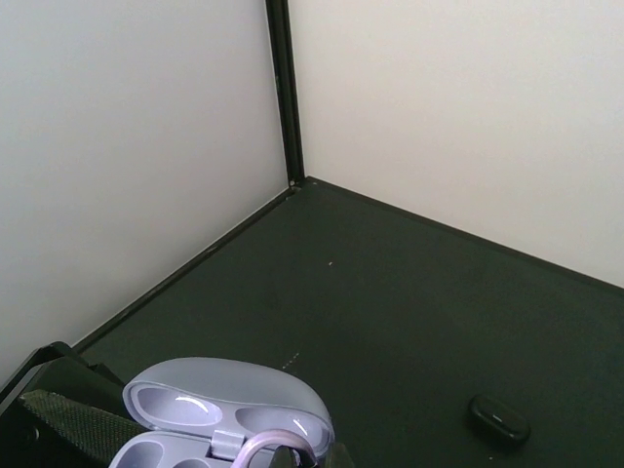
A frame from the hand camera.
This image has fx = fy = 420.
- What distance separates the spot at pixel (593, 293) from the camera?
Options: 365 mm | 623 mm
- 623 mm
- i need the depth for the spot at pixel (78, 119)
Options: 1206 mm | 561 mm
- 561 mm
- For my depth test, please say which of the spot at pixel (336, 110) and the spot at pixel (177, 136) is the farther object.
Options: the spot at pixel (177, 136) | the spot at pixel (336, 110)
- the spot at pixel (336, 110)
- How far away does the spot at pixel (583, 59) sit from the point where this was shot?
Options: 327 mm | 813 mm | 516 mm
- 516 mm
